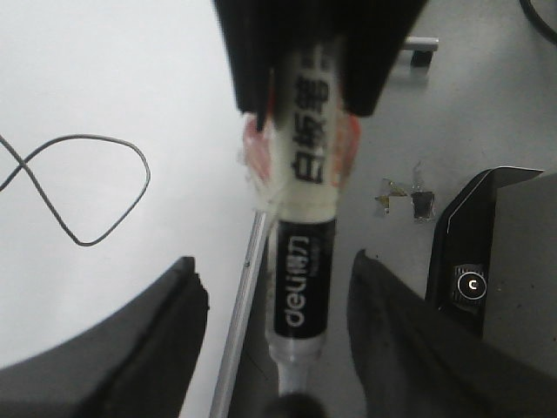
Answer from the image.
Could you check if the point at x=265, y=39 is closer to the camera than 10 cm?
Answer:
yes
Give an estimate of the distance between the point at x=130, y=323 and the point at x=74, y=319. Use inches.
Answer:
I'd say 9.4 in.
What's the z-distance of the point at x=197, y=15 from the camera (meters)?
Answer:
About 0.362 m.
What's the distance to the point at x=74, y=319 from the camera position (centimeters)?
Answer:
Somewhere near 28.6 cm.
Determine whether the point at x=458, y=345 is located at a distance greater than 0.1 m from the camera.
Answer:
no
